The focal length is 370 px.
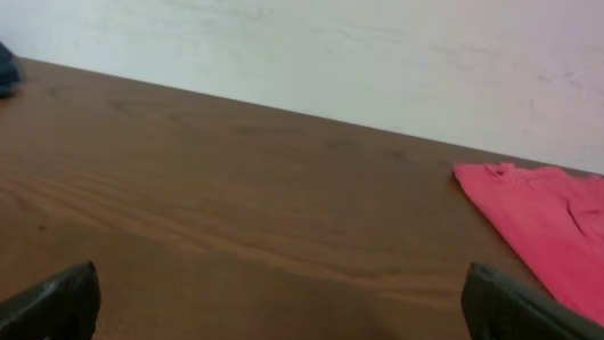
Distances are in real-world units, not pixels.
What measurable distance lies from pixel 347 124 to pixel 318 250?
29.9 cm

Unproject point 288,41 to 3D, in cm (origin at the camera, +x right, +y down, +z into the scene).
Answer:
(-2.0, -19.3, 55.0)

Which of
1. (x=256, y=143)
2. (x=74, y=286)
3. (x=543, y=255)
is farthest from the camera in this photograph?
(x=256, y=143)

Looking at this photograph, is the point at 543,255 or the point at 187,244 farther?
the point at 543,255

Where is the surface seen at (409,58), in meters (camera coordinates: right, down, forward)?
(0.156, -0.162, 0.543)

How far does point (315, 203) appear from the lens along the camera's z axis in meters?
0.411

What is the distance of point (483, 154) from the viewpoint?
0.593m

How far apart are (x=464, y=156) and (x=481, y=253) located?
222 millimetres

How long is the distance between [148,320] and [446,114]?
0.498 m

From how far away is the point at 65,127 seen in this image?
453mm

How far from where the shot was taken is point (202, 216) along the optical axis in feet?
1.187

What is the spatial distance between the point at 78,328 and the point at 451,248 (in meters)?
0.369

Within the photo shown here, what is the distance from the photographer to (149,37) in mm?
574

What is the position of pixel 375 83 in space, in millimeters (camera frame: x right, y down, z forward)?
(111, -132, 567)

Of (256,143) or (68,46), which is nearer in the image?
(256,143)

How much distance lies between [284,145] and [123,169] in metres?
0.208

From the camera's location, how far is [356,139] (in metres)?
0.561

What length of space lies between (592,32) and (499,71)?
0.375 feet

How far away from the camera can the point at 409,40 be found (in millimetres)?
530

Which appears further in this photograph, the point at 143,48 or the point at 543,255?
the point at 143,48

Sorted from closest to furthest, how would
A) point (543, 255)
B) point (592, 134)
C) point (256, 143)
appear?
point (543, 255) < point (256, 143) < point (592, 134)

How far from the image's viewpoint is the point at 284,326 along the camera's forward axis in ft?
0.912

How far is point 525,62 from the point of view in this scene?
1.730 ft
